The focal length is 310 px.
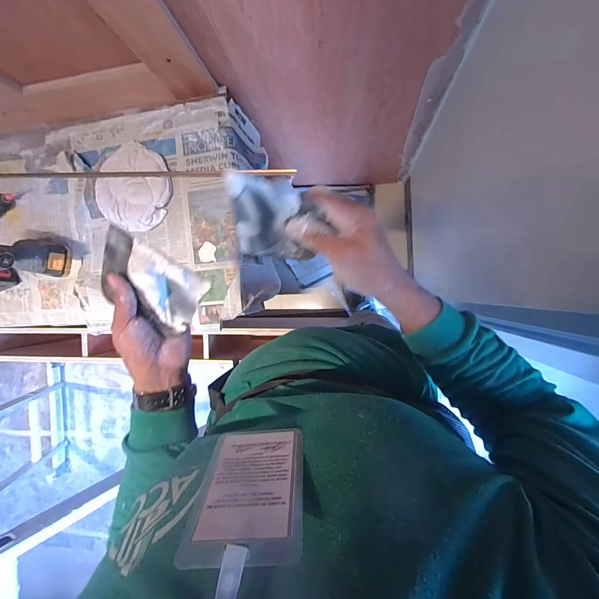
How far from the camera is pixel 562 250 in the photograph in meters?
0.49

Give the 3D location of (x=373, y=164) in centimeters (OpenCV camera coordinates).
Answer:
(28.6, -52.1, 119.8)

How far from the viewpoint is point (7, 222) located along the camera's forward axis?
0.82m

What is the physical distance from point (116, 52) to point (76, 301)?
0.55 meters

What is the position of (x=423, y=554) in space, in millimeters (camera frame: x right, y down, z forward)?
(64, 132, 161)

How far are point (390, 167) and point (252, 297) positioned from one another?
0.83 meters

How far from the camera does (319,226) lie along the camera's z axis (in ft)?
1.02

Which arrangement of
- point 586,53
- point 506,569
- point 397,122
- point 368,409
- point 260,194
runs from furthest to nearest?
point 397,122 > point 586,53 > point 260,194 > point 368,409 > point 506,569

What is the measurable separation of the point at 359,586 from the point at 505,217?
641 millimetres

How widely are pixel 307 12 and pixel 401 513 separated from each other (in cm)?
71.5

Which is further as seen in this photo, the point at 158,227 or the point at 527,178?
the point at 158,227

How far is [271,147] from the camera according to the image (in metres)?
1.01

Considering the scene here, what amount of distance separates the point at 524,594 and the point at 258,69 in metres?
0.84

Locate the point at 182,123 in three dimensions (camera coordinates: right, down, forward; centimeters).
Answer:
(-27.3, -41.1, 72.6)

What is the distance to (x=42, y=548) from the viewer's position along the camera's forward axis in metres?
0.59

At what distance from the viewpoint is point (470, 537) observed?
0.16m

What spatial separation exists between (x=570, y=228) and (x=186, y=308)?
22.61 inches

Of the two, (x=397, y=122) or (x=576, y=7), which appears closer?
(x=576, y=7)

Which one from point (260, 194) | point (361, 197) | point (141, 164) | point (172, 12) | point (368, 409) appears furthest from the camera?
point (361, 197)

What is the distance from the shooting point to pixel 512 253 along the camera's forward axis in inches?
22.65

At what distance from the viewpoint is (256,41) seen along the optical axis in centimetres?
59.5

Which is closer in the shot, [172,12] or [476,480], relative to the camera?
[476,480]

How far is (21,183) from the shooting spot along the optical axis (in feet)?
2.63
